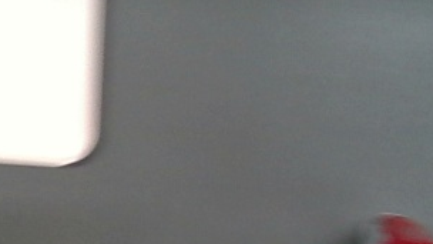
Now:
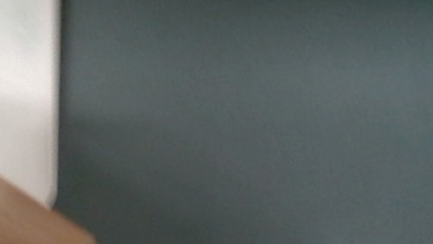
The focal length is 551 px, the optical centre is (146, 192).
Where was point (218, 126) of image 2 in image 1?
[269, 76]
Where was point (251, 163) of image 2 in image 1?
[301, 116]
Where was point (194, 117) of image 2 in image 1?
[244, 66]
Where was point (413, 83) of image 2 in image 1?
out of view
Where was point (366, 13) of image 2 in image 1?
out of view
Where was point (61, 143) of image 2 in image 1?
[100, 88]
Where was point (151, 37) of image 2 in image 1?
out of view
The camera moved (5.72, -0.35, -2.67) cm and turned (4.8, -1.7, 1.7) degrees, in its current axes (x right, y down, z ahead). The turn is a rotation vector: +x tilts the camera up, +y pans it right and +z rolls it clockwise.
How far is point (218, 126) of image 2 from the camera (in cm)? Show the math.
Match in image 1: (269, 76)
Lens distortion: small
Corrected for the turn = (269, 76) rotated by (-4.8, 1.7, -1.7) degrees = (282, 119)
Disparity in x = 282 - 218 = 64 px
Pixels from centre = 282 - 146 = 136 px
Depth = (focal length · move right - pixels from centre · move ahead) / disparity = (551 · 5.72 - 136 · (-2.67)) / 64 = (3151.72 - (-363.12)) / 64 = 3514.84 / 64 = 54.9 cm
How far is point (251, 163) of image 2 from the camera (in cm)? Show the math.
Match in image 1: (301, 116)
Lens distortion: small
Corrected for the turn = (301, 116) rotated by (-4.8, 1.7, -1.7) degrees = (316, 157)
Disparity in x = 316 - 251 = 65 px
Pixels from centre = 316 - 146 = 170 px
Depth = (focal length · move right - pixels from centre · move ahead) / disparity = (551 · 5.72 - 170 · (-2.67)) / 65 = (3151.72 - (-453.9)) / 65 = 3605.62 / 65 = 55.5 cm
